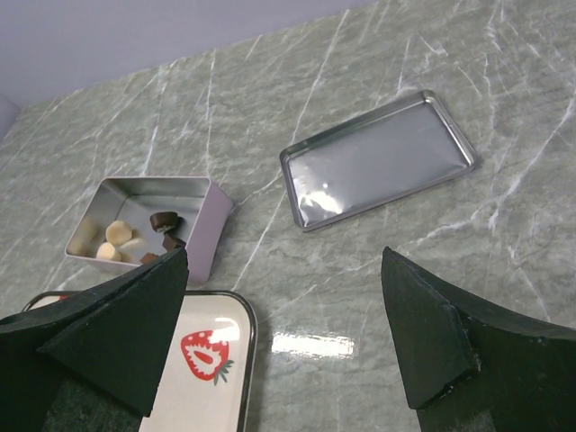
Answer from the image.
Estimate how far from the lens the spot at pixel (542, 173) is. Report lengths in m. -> Approximately 0.320 m.
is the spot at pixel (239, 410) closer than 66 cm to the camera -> Yes.
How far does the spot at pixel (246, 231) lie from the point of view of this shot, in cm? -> Approximately 41.1 cm.
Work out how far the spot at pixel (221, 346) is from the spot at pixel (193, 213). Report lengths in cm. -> Approximately 17.7 cm.
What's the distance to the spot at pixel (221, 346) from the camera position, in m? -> Approximately 0.348 m.
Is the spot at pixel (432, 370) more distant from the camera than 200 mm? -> No.
